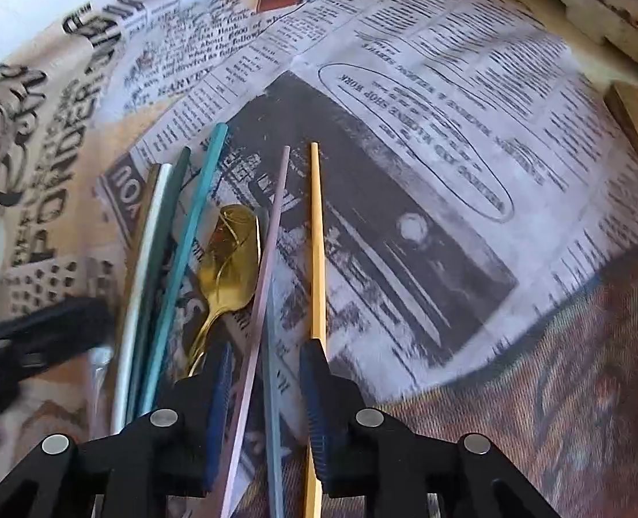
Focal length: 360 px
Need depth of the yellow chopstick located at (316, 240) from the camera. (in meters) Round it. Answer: 0.15
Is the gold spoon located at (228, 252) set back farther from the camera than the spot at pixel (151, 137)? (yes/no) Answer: No.
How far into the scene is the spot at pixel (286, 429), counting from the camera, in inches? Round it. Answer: 5
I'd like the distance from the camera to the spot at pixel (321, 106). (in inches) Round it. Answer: 7
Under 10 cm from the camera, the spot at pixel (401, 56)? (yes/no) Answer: No.
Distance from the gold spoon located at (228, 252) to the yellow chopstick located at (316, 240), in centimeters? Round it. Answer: 4
